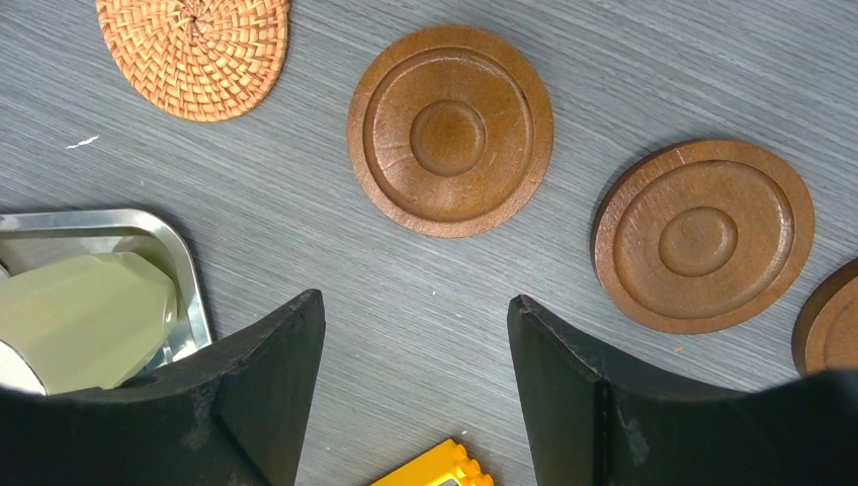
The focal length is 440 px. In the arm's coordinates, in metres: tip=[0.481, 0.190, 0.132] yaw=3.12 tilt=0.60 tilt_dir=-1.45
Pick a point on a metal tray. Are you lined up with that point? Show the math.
Metal tray: pixel (43, 237)
Where the gripper would land if lowered straight down: (435, 229)
Error right in the image ≈ -0.263 m
Error up in the image ≈ -0.015 m
Image right, in the arm's axes = (cos(yaw), sin(yaw)) = (cos(3.12), sin(3.12)) = (-1.000, 0.022)
Image up, in the arm's axes = (-sin(yaw), cos(yaw)) = (-0.022, -1.000)
Move = error right * image right + error up * image up = -0.263 * (-1.000, 0.022) + (-0.015) * (-0.022, -1.000) = (0.263, 0.009) m
Goal = tip + move = (0.481, 0.190) + (0.263, 0.009) = (0.744, 0.199) m
Distance to move = sqrt(0.263^2 + 0.009^2) = 0.263 m
Lined up (within 0.02 m)? 0.263 >= 0.02, so no
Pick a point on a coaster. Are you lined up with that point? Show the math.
Coaster: pixel (451, 120)
Where the gripper would land if lowered straight down: (435, 229)
Error right in the image ≈ 0.008 m
Error up in the image ≈ 0.060 m
Image right, in the arm's axes = (cos(yaw), sin(yaw)) = (cos(3.12), sin(3.12)) = (-1.000, 0.022)
Image up, in the arm's axes = (-sin(yaw), cos(yaw)) = (-0.022, -1.000)
Move = error right * image right + error up * image up = 0.008 * (-1.000, 0.022) + 0.060 * (-0.022, -1.000) = (-0.009, -0.060) m
Goal = tip + move = (0.481, 0.190) + (-0.009, -0.060) = (0.472, 0.130) m
Distance to move = sqrt((-0.009)^2 + (-0.060)^2) = 0.061 m
Lined up (within 0.02 m)? 0.061 >= 0.02, so no
